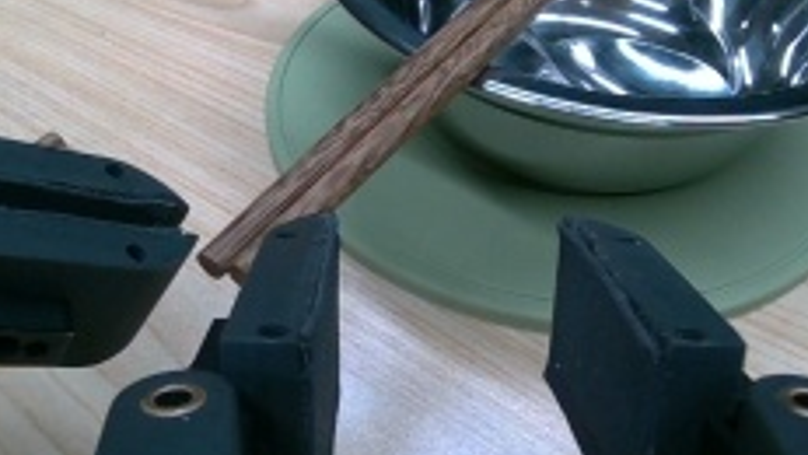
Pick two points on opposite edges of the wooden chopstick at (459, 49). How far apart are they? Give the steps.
Actual size: about 1.0 cm
Endpoints: (442, 30), (480, 71)
Size in the image = sqrt((480 - 442)^2 + (71 - 30)^2) = 56 px
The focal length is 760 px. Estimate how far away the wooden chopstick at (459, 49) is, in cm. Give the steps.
Depth = focal length * actual size / size in the image = 760 * 1.0 / 56 = 13.6 cm
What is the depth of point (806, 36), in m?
0.183
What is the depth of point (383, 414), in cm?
15.1
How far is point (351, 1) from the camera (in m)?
0.155
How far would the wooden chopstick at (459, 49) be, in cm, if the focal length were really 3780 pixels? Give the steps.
Depth = focal length * actual size / size in the image = 3780 * 1.0 / 56 = 67.5 cm
